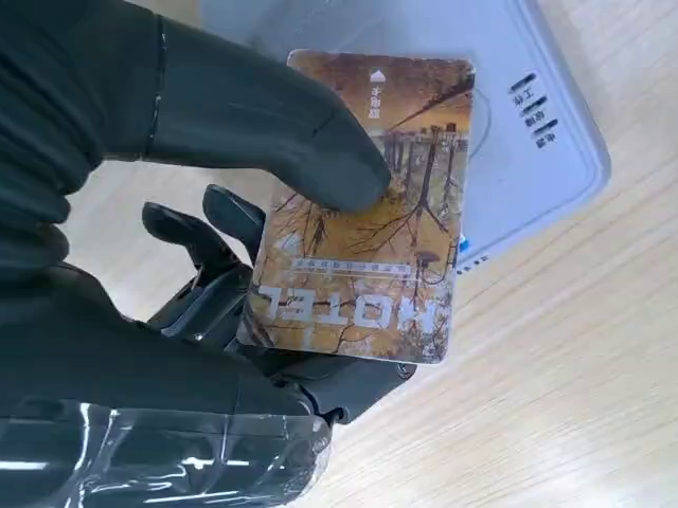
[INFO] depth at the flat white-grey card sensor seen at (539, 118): 14.7 centimetres
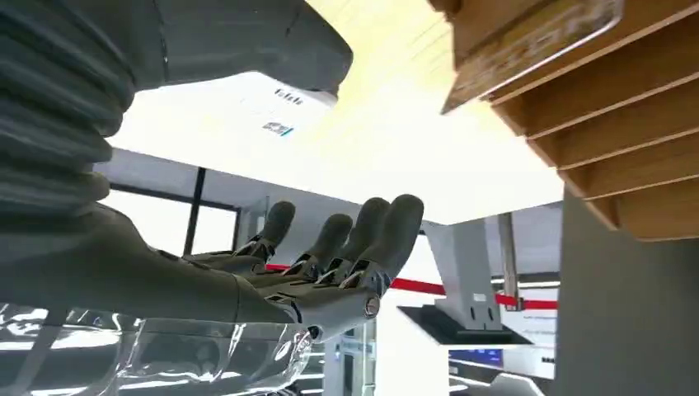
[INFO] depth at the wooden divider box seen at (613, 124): 15.4 centimetres
